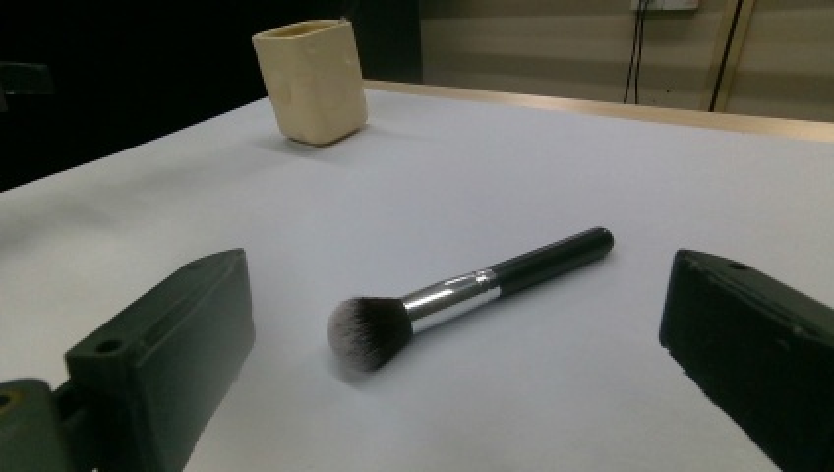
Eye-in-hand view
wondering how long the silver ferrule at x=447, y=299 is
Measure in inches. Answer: About 1.9 inches
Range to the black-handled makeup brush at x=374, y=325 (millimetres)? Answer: About 196 millimetres
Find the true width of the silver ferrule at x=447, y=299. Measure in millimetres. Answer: About 17 millimetres
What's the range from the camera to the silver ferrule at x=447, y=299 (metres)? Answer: About 0.212 metres
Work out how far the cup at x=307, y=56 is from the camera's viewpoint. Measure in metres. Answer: About 0.394 metres
